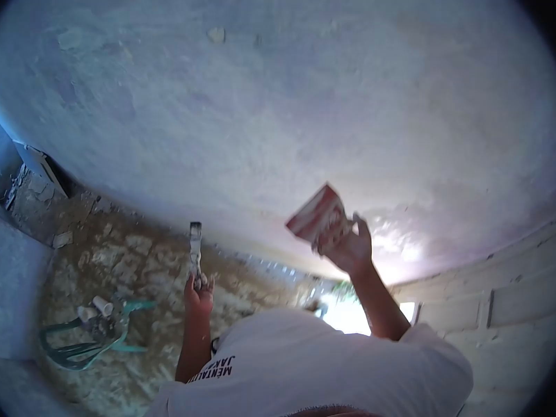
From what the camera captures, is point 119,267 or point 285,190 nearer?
point 285,190

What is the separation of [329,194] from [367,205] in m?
0.205

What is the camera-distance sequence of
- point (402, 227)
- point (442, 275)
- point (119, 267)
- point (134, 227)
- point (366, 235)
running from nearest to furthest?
point (366, 235) < point (402, 227) < point (442, 275) < point (119, 267) < point (134, 227)

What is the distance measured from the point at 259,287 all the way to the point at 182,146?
1153 mm

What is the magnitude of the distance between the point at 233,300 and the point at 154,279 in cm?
61.7

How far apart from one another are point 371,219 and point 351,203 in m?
0.102

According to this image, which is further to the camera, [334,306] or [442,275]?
[334,306]

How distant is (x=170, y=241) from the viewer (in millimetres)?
1497

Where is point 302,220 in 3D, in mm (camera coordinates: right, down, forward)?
(50, 24, 428)

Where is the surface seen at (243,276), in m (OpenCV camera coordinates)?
(-0.236, 0.477, 1.440)

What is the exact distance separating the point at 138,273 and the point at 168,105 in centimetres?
143.8

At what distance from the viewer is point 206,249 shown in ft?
4.737

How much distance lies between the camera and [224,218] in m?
0.998

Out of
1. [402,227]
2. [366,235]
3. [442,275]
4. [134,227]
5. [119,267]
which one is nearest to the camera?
[366,235]

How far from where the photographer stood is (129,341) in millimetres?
1069

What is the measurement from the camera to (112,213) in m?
1.506

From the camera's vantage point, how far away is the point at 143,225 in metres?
1.513

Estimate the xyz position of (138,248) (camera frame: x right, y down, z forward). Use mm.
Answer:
(-1103, 322, 1417)

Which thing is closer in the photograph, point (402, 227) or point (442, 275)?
point (402, 227)

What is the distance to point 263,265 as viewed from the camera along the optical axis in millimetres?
1492

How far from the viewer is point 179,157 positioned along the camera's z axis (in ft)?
2.027

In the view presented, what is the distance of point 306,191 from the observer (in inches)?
23.73

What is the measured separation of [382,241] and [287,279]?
898 mm
